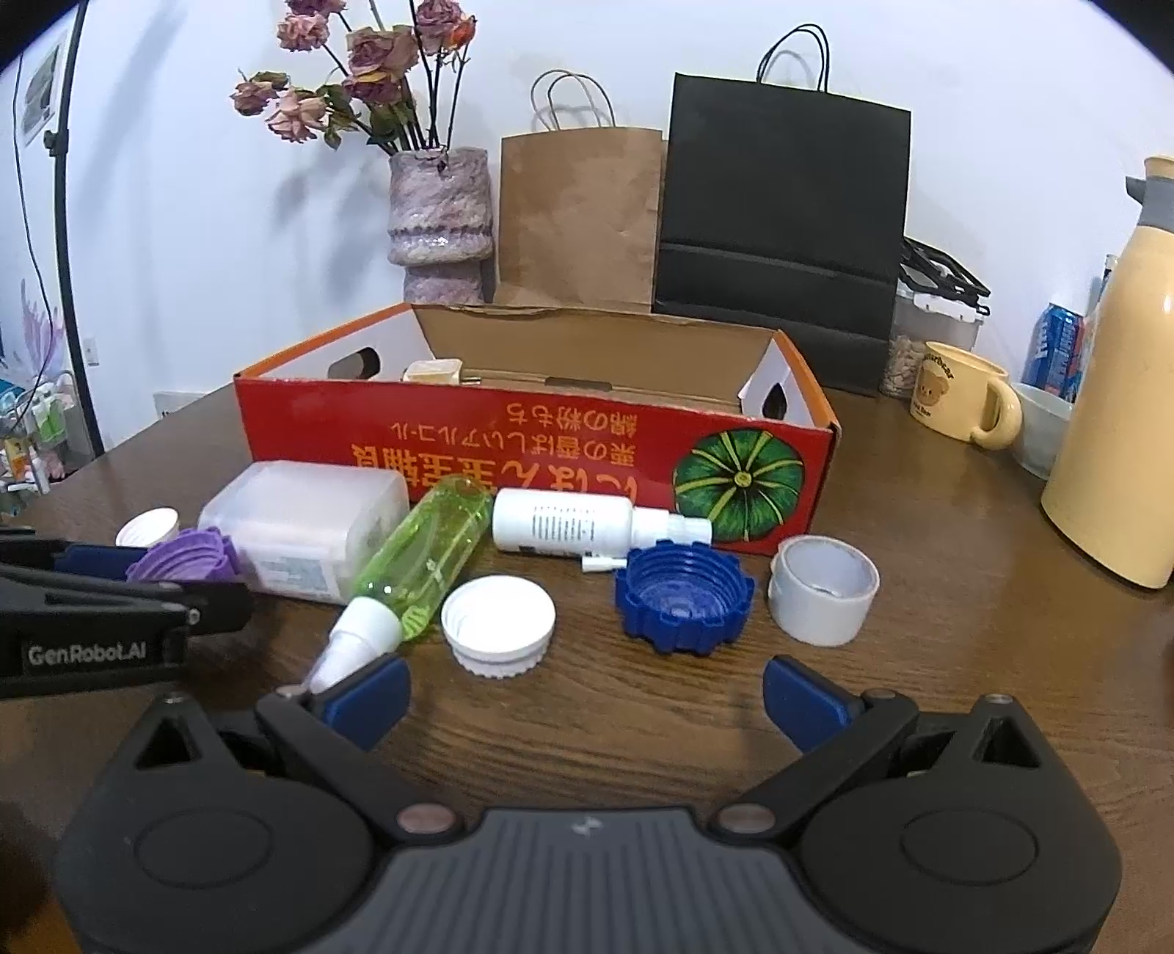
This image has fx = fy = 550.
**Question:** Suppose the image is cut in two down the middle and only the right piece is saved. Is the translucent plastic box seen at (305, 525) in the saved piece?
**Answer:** no

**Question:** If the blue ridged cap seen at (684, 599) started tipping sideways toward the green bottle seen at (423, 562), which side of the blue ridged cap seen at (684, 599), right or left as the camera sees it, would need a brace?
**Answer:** left

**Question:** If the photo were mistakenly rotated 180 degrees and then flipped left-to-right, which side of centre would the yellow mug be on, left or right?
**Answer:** right

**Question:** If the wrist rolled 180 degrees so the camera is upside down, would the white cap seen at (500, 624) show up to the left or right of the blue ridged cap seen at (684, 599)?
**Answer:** right

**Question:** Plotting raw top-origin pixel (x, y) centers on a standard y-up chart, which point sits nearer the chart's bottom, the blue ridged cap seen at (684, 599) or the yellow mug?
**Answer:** the yellow mug

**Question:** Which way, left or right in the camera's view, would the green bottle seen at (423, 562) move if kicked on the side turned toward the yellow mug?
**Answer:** left

